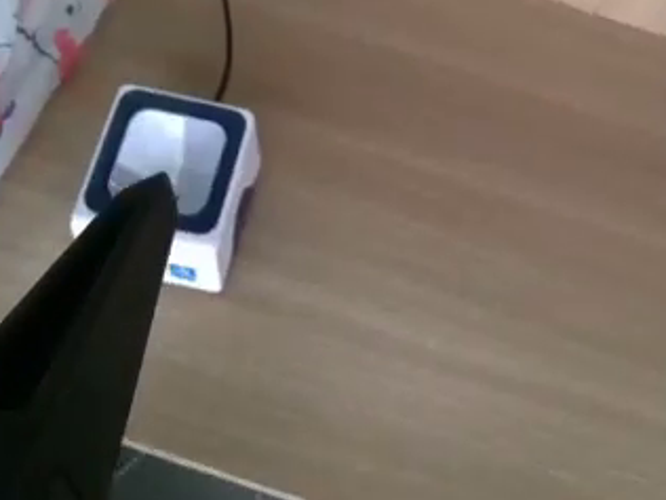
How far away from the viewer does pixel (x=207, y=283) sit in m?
About 0.445 m.
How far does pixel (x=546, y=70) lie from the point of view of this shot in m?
About 0.535 m.
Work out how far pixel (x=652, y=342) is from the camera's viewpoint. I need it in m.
About 0.455 m.
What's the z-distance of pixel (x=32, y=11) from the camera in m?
About 0.489 m.
